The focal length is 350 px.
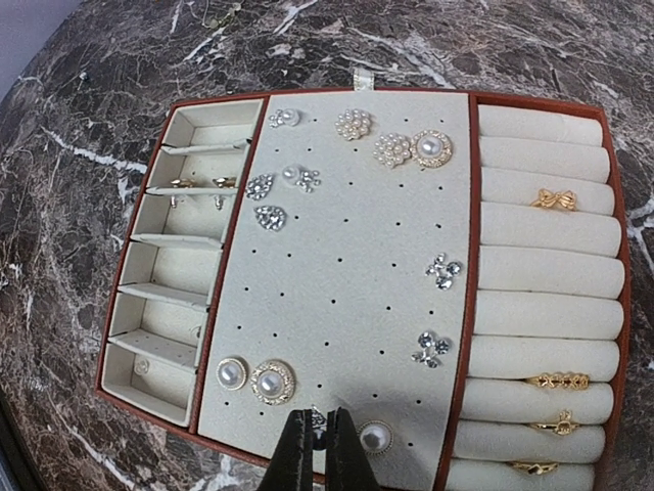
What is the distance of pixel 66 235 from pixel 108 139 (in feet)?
0.25

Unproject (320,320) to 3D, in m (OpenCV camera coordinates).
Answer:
(0.001, 0.025, 0.116)

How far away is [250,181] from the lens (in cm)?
13.8

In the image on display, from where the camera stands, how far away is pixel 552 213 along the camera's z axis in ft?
0.34

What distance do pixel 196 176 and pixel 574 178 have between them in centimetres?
17.5

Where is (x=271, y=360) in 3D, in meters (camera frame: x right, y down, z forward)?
(-0.016, 0.039, 0.116)

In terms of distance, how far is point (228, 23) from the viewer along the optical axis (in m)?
0.22

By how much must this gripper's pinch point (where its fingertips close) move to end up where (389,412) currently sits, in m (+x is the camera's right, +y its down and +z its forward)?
(0.023, 0.001, 0.007)

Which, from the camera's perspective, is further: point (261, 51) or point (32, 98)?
point (32, 98)

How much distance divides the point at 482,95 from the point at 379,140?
4.9 cm

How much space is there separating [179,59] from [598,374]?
0.981 feet

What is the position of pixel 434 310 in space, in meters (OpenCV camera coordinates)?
(0.038, 0.020, 0.107)

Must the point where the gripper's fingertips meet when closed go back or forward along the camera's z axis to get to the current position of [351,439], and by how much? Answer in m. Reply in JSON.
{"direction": "back", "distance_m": 0.019}

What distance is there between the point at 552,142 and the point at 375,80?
9.4 cm

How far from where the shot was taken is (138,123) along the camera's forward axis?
0.691 ft

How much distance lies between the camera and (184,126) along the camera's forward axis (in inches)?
6.90

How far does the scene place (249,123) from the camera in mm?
172

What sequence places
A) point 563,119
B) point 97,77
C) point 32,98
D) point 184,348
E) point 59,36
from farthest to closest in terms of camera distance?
point 59,36 → point 32,98 → point 97,77 → point 184,348 → point 563,119

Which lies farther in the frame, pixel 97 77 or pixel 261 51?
pixel 97 77

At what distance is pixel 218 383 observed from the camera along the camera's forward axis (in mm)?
119

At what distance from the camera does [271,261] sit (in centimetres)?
12.7

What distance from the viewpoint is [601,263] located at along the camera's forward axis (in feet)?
0.31

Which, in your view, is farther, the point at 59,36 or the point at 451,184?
the point at 59,36

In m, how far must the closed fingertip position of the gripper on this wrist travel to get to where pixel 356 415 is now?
0.02

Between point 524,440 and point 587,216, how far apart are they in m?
0.08

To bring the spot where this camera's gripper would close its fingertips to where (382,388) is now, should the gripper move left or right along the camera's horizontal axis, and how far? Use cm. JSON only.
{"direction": "right", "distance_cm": 2.0}

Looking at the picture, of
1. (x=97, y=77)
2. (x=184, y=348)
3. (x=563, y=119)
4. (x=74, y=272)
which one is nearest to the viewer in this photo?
(x=563, y=119)
